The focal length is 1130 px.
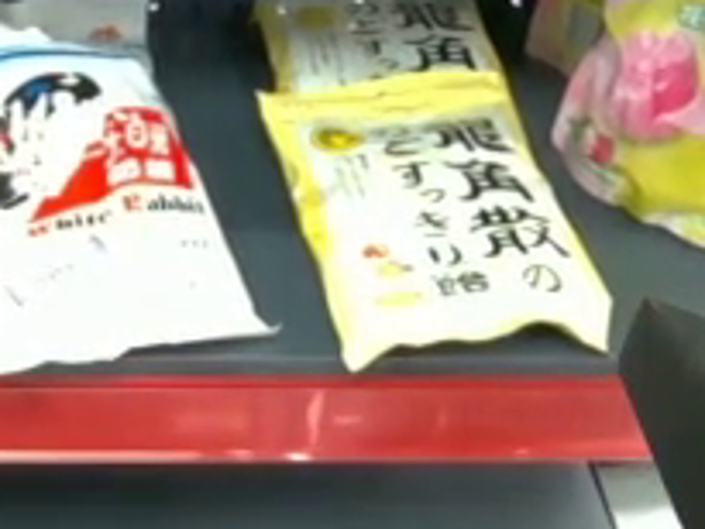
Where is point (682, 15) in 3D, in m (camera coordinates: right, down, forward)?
(0.140, -0.107, 0.550)

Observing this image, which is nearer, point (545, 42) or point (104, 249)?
point (104, 249)

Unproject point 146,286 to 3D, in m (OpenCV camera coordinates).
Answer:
(-0.084, 0.009, 0.461)

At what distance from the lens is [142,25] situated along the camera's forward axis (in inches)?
25.09

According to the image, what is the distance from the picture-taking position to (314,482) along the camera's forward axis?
899mm

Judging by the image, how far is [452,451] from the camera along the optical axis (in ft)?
1.66

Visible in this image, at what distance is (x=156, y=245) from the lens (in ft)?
1.54

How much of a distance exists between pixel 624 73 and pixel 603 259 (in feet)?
0.28

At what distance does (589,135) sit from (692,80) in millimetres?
58

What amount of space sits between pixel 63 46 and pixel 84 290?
131 millimetres

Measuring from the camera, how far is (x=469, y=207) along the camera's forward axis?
21.31 inches

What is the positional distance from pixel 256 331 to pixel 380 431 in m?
0.07

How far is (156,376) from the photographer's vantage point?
0.46 metres

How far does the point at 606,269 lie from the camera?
0.56 metres

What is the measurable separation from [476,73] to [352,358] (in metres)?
0.21

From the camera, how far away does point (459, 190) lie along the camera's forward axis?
0.55 metres

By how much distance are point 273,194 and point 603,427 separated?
0.606ft

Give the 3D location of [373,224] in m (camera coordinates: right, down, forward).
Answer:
(0.008, -0.016, 0.528)

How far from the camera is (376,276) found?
1.659ft
